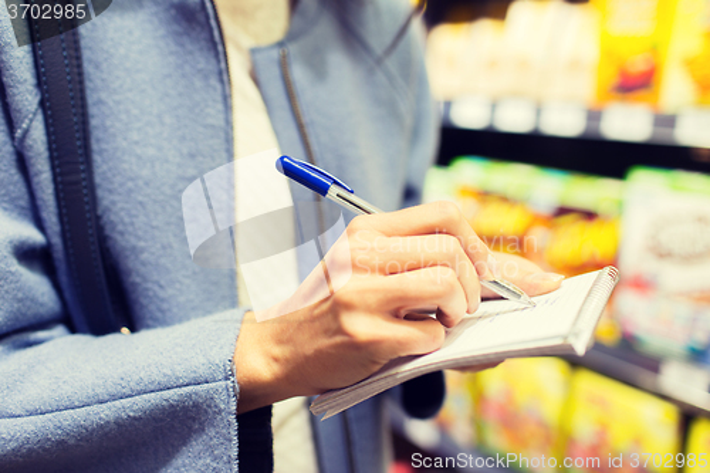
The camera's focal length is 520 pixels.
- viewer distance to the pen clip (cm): 23.2
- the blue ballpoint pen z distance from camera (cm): 23.4
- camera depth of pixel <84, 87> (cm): 25.1
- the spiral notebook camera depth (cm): 20.8
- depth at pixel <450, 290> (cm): 20.7
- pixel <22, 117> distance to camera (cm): 23.2
